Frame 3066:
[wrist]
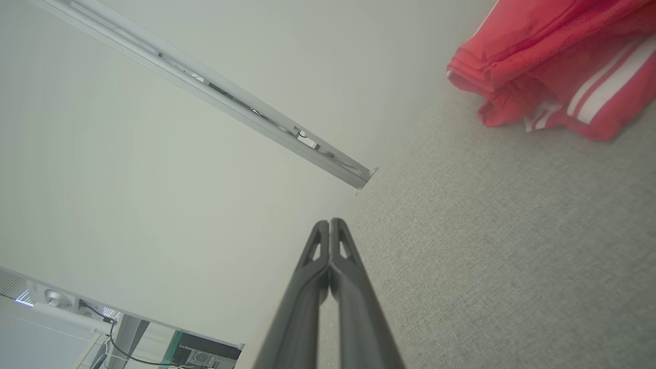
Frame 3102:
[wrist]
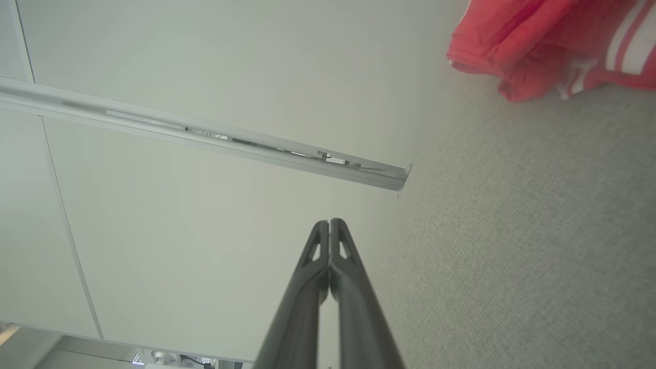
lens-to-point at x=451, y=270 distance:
23.0 cm
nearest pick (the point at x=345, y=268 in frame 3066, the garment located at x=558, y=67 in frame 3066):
The point at x=345, y=268 in frame 3066
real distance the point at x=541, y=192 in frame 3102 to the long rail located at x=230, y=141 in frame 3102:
67.3 cm
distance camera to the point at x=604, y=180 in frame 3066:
13.9 cm
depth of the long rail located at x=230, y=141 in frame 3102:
67.7 cm
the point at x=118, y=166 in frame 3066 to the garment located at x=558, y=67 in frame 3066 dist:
94.2 cm
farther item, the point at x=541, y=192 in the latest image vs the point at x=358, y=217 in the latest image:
The point at x=358, y=217 in the latest image
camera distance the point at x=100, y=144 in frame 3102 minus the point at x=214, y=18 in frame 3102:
10.6 cm
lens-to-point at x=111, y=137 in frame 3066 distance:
67.9 cm
